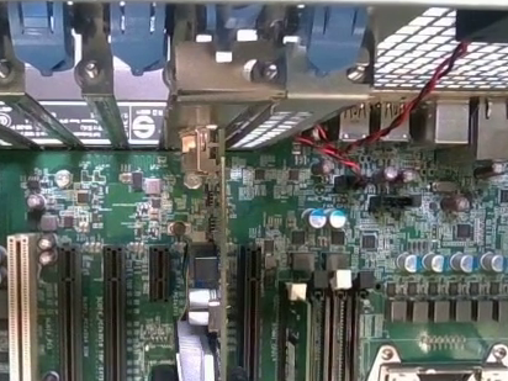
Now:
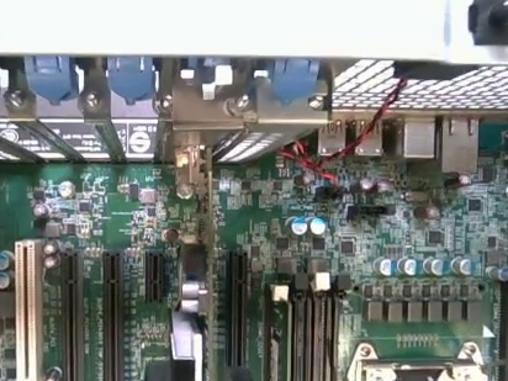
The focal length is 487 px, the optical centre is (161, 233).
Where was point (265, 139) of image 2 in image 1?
[289, 120]
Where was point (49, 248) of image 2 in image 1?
[45, 243]
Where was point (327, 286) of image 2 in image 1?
[348, 284]
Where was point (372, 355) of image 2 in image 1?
[395, 358]
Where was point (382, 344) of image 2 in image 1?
[406, 346]
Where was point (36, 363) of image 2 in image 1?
[31, 367]
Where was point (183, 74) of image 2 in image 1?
[199, 39]
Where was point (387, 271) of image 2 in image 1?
[412, 268]
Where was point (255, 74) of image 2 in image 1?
[285, 40]
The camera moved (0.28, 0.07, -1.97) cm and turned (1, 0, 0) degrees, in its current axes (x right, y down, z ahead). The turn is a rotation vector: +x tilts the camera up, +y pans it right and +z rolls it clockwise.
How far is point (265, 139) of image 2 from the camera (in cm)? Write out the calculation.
Match in image 1: (289, 120)
Lens distortion: small
With the camera's turn undone = (289, 120) rotated by (-1, 0, 0) degrees = (289, 129)
Disparity in x = 289 − 265 = 24 px
Pixels from centre = 289 − 161 = 128 px
Depth = (focal length × move right − pixels from centre × move ahead) ÷ disparity = (487 × 0.28 − 128 × (-1.97)) ÷ 24 = (136.36 − (-252.16)) ÷ 24 = 388.52 ÷ 24 = 16.2 cm
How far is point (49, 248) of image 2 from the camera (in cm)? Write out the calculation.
Match in image 1: (45, 243)
Lens distortion: small
With the camera's turn undone = (45, 243) rotated by (-1, 0, 0) degrees = (45, 252)
Disparity in x = 45 − 49 = -4 px, too small to triangulate
Estimated depth ≈ 23.3 cm
